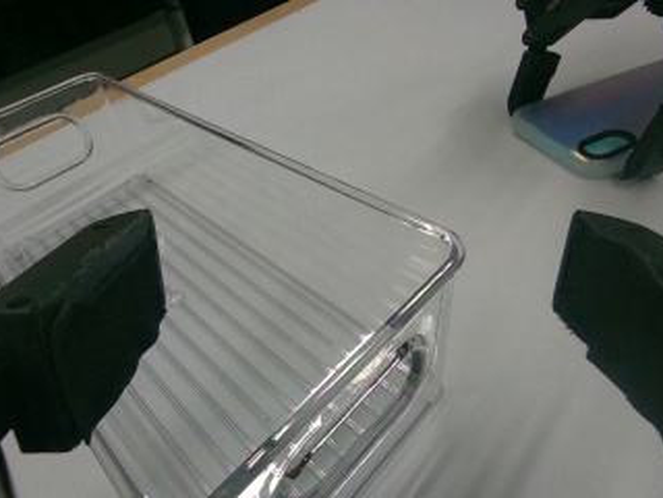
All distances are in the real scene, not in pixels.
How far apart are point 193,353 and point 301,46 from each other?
0.36 meters

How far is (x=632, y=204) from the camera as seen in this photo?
0.23 m

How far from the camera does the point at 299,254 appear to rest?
0.773 ft

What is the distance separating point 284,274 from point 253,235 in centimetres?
3.9

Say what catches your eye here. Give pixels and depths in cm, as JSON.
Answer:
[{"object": "phone case", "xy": [574, 125], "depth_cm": 26.8}]

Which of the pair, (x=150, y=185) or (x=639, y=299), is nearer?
(x=639, y=299)

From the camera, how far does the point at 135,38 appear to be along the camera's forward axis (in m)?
1.63

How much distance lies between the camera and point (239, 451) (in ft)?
0.53

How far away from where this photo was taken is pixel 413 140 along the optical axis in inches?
11.87

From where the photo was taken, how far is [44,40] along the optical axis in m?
1.58

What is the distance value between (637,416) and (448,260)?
100mm

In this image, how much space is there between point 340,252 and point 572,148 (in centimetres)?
14.6

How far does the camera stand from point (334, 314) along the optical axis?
203mm

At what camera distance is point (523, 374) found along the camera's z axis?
0.17 meters

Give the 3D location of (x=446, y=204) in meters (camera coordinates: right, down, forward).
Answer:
(0.064, -0.025, 0.249)

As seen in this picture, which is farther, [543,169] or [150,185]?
[150,185]

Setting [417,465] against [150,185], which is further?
[150,185]

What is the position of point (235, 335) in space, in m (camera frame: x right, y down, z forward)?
(-0.043, 0.039, 0.202)
